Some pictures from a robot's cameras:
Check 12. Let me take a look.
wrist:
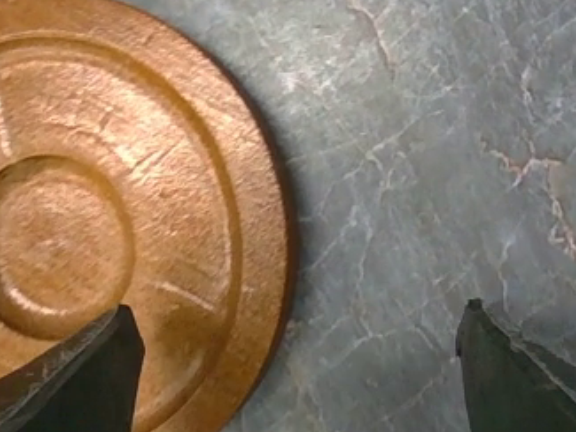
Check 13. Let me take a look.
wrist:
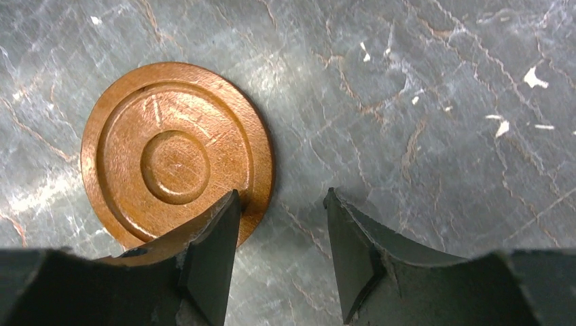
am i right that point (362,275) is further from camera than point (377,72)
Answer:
No.
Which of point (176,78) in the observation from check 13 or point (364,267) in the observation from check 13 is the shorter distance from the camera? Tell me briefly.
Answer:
I'd say point (364,267) in the observation from check 13.
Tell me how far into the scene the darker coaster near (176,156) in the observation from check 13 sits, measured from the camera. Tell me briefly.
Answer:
Somewhere near 0.159 m.
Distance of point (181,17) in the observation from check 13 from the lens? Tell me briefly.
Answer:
I'd estimate 0.157 m.
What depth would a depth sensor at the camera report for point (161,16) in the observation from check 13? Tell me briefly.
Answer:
0.158 m, roughly.
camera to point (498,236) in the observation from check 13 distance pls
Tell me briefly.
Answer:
Roughly 0.143 m.
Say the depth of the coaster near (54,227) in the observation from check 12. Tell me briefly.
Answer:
It's about 0.171 m away.
